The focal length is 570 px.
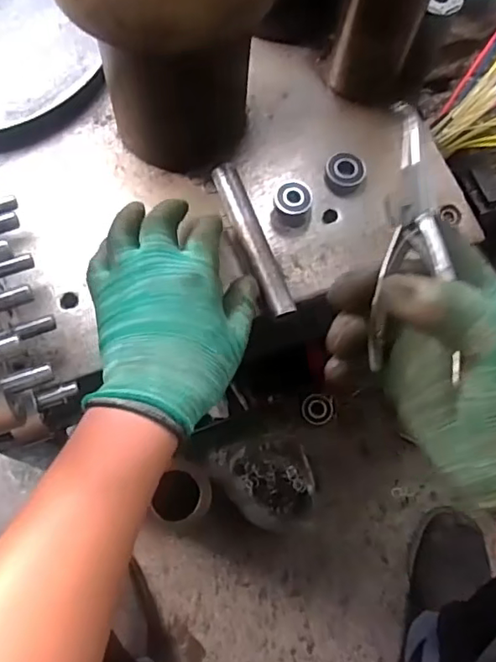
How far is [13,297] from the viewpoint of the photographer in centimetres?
35.2

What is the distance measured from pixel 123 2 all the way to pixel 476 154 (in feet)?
1.452

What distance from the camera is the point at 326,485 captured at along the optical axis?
0.833m

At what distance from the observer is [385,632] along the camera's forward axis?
0.778 meters

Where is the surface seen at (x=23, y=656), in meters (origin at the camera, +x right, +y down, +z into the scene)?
(-0.118, 0.170, 0.291)

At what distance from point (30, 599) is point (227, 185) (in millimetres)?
328

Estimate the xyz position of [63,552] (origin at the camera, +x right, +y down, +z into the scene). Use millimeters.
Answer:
(-104, 124, 314)

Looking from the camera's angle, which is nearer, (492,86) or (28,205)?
(28,205)

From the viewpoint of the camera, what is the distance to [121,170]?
0.485 meters

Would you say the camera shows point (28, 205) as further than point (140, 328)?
Yes

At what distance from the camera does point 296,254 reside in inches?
18.47

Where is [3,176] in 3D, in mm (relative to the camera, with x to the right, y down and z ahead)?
(-207, -130, 477)

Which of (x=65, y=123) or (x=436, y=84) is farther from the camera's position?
(x=436, y=84)

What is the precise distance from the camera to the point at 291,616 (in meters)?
0.778

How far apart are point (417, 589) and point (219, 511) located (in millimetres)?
293

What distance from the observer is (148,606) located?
76.0 centimetres

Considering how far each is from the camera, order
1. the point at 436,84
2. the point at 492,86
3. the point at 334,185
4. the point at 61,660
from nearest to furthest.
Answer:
the point at 61,660 → the point at 334,185 → the point at 492,86 → the point at 436,84

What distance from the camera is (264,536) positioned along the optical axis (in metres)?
0.805

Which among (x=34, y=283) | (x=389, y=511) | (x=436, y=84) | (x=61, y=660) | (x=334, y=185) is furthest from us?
(x=389, y=511)

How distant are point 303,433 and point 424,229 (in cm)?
59.6

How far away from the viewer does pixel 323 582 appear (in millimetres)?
797

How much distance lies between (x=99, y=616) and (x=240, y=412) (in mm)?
524

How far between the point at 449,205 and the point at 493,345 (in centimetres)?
27.7
